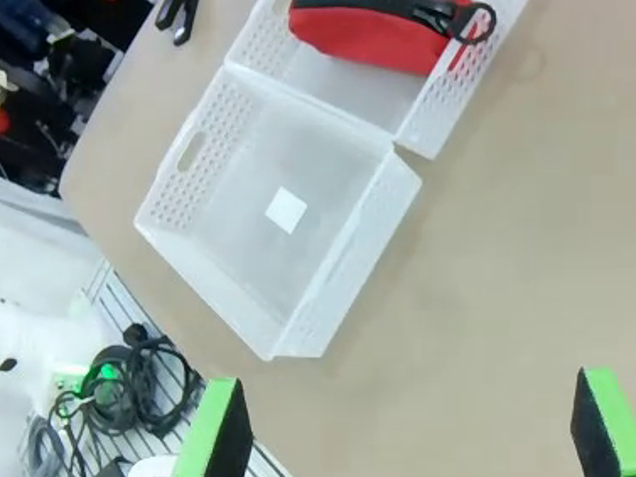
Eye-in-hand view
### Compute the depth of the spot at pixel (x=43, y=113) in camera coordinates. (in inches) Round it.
around 113 in

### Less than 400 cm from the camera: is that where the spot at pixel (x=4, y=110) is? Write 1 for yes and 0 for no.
1

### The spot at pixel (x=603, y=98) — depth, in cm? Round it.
around 46 cm

